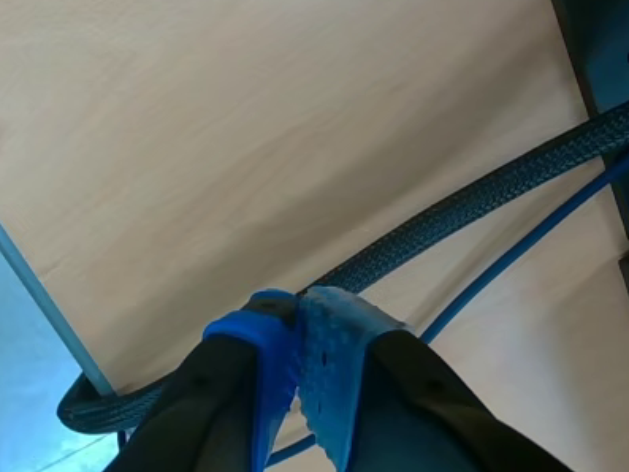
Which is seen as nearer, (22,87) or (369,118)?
(22,87)

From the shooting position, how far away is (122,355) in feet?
0.891

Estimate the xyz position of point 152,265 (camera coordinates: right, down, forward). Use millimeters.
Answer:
(-70, 13, 264)

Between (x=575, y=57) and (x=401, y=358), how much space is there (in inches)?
8.43

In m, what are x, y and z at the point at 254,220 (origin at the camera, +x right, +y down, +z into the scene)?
(-0.026, -0.006, 0.268)

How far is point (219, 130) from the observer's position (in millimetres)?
257

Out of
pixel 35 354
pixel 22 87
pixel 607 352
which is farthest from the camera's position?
pixel 35 354

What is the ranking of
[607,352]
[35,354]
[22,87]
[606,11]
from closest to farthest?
[22,87]
[606,11]
[607,352]
[35,354]

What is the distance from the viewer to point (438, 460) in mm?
83

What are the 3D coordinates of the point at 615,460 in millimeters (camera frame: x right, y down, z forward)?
(155, 116, 329)

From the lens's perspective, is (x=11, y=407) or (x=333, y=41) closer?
(x=333, y=41)

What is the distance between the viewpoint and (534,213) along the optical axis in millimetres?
288

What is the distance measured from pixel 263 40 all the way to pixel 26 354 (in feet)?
2.996

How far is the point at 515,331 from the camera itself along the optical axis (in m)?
0.302

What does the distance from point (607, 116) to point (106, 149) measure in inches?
7.44

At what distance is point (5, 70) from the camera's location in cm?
23.6

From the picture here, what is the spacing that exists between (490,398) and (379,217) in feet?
0.358

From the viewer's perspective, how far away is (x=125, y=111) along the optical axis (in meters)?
0.248

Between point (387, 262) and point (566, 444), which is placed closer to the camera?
point (387, 262)

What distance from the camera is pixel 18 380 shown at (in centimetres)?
99.7

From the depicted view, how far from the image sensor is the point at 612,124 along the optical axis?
0.784 feet

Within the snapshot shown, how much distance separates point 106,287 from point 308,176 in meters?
0.099

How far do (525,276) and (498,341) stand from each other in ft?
0.108
